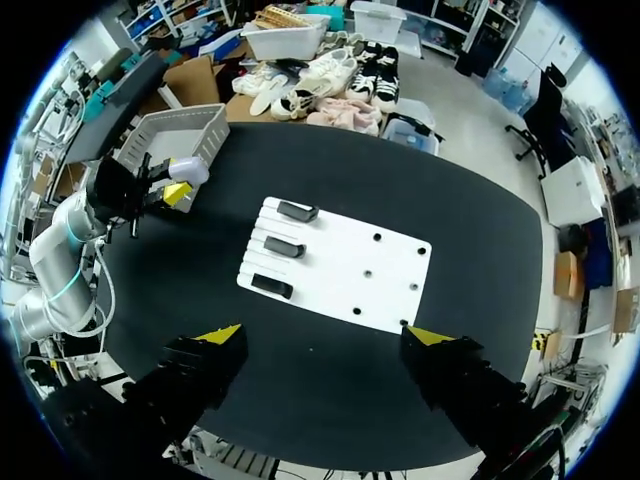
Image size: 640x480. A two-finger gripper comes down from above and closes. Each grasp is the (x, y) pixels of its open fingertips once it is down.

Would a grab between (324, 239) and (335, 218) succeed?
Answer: No

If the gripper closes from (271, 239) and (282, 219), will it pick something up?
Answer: No

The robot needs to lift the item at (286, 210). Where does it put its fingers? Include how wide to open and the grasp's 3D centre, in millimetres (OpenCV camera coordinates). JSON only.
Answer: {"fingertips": [[294, 226], [303, 204]], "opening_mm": 41, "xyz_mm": [-41, -58, 338]}

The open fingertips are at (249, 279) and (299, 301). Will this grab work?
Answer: Yes

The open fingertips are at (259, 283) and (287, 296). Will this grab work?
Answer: No

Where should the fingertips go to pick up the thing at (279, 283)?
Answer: [[270, 298], [278, 272]]

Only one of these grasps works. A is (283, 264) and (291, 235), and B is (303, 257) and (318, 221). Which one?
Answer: A

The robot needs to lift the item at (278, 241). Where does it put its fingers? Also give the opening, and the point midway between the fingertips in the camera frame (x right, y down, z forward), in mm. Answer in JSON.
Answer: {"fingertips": [[283, 262], [291, 237]], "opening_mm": 42, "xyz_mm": [-58, -2, 328]}

